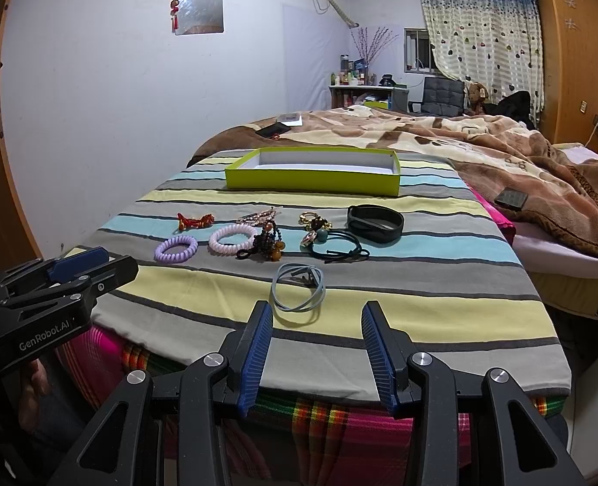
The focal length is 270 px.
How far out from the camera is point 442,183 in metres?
0.395

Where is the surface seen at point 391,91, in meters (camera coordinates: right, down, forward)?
(0.903, -1.519, 2.246)

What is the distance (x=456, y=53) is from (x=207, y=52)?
227.7cm

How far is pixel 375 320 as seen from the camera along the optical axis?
0.322ft

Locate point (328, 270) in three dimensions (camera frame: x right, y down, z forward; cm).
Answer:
(2.6, 2.5, 23.6)

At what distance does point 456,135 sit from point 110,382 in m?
1.399

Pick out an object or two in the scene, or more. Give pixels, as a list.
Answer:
- black band (375, 218)
- grey cord (298, 286)

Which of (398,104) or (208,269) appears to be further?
(398,104)

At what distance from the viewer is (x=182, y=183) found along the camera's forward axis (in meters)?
0.484

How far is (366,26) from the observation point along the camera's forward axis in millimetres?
2219

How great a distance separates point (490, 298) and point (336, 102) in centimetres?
292.1

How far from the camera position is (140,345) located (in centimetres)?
16.6

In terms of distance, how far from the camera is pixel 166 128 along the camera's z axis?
4.734ft

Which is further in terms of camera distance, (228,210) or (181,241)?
(228,210)

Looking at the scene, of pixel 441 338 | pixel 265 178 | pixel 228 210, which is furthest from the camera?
pixel 265 178

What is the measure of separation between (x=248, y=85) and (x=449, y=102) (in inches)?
72.85

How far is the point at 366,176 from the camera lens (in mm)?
359

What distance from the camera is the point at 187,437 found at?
4.7cm
